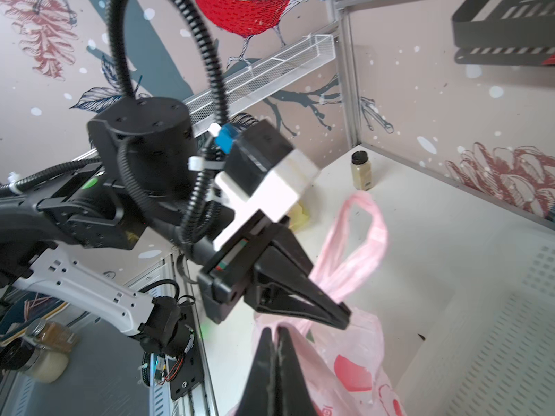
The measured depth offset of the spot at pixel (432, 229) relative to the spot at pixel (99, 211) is 0.332 m.
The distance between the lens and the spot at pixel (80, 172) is 0.240 m.
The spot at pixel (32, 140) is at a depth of 0.507 m.
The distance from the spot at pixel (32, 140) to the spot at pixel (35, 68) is 0.143 m.
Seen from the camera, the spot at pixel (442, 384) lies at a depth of 0.362 m.
